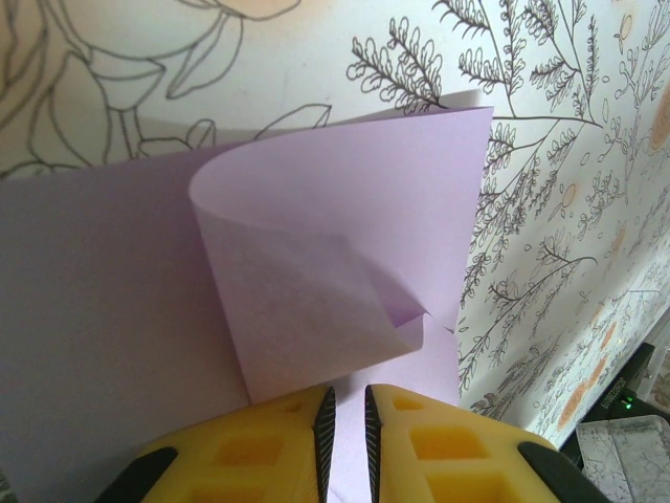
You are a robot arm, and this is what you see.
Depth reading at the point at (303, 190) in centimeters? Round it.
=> Around 7 cm.
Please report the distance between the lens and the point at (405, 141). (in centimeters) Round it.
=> Around 8 cm.
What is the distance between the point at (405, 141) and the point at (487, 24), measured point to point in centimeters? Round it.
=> Around 3 cm.
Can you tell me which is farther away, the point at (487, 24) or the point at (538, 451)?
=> The point at (487, 24).
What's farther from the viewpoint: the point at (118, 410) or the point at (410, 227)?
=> The point at (410, 227).
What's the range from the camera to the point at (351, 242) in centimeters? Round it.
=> Around 8 cm.
